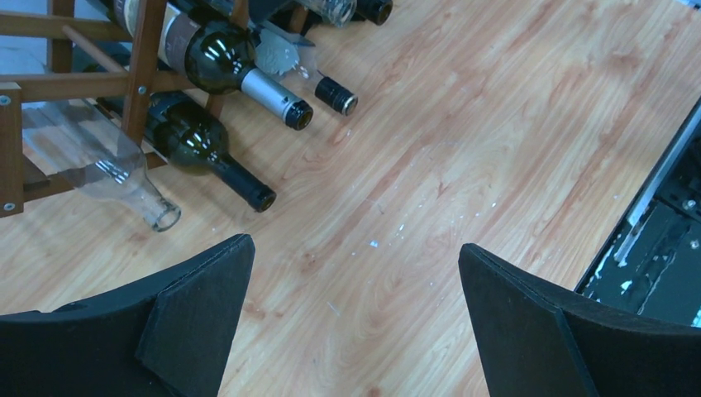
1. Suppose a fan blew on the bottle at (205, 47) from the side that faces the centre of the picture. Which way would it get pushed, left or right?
left
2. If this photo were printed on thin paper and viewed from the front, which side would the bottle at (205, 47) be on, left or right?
left
